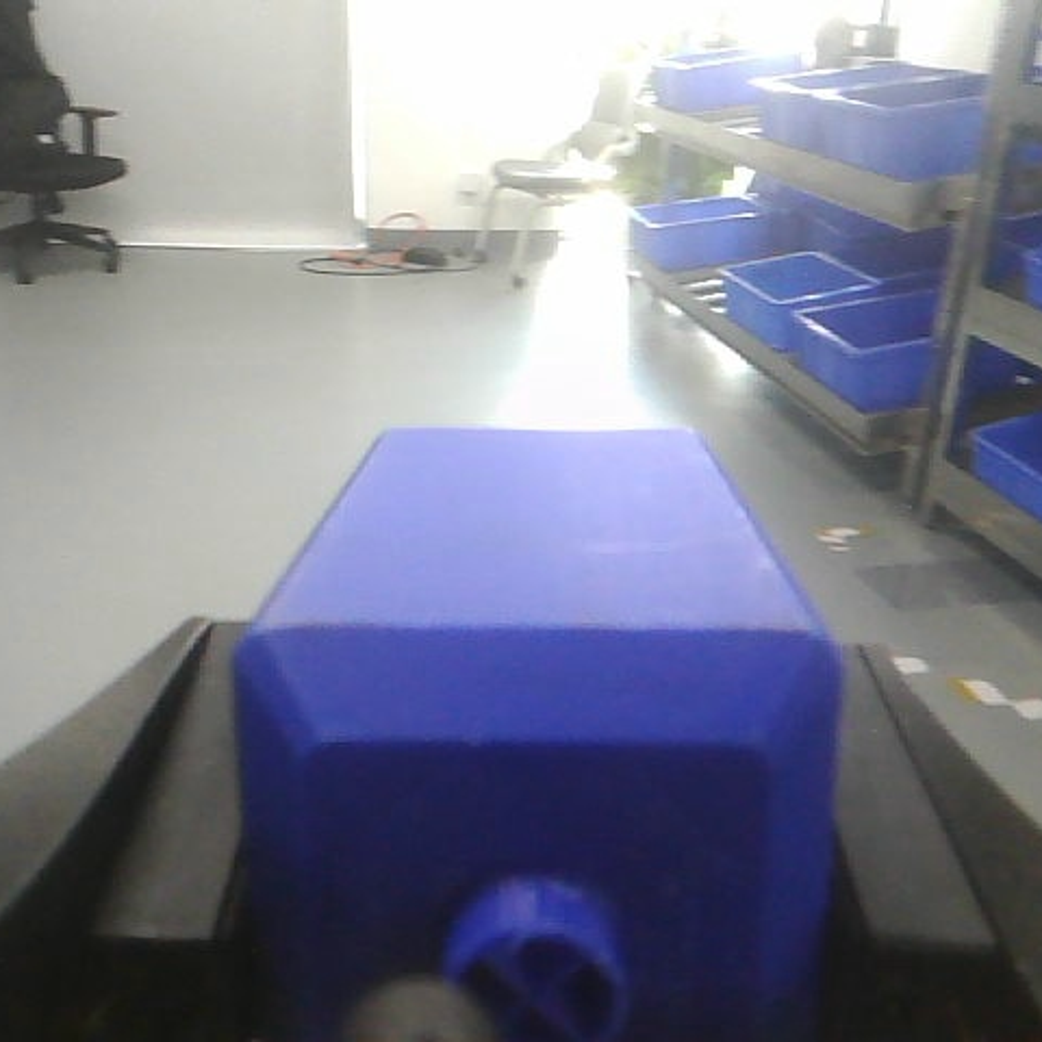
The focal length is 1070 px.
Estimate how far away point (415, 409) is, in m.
2.926
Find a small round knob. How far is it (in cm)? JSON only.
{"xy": [537, 975], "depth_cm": 6.9}
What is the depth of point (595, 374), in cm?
326.4
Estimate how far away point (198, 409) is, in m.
2.850
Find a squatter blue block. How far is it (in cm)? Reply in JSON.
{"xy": [541, 650], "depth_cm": 7.7}
